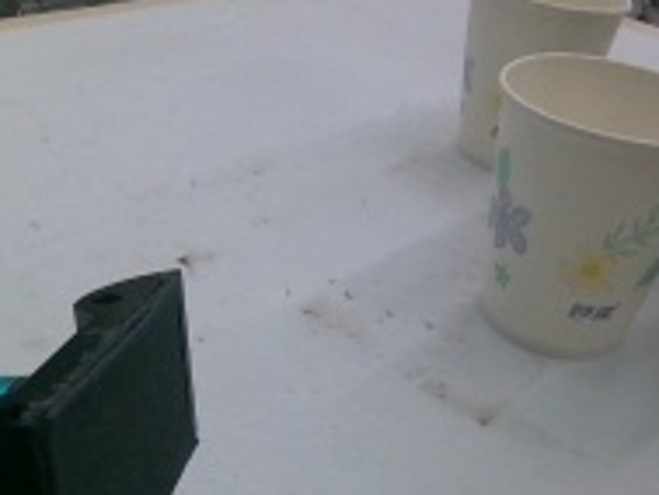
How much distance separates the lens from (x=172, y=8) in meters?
0.52

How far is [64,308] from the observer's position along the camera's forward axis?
0.24 m

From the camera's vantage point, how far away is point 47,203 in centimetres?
29.8

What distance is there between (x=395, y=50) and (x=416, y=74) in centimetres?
4.1

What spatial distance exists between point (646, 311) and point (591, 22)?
12.5 cm

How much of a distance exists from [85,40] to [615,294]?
13.58 inches

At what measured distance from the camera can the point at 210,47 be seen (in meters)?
0.47

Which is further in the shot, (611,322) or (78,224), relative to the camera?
(78,224)

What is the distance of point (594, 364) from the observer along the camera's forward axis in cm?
24.3

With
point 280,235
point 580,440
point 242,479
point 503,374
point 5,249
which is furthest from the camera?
point 280,235

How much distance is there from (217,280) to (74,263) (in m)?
0.05

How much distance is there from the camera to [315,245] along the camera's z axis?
0.948ft

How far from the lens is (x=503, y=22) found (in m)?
0.32

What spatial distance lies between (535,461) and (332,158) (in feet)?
0.62

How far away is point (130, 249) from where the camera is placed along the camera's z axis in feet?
0.91

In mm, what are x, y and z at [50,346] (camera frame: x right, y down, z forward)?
(-81, 30, 229)

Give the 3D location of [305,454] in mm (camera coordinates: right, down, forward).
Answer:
(-6, 56, 201)

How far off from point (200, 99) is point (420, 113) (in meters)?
0.11

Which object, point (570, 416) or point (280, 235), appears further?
point (280, 235)

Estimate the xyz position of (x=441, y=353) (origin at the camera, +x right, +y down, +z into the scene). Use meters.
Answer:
(0.036, 0.034, 0.241)

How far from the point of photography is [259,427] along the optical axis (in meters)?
0.21

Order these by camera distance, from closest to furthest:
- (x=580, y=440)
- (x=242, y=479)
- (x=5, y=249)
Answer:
1. (x=242, y=479)
2. (x=580, y=440)
3. (x=5, y=249)

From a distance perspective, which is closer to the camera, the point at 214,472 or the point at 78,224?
the point at 214,472
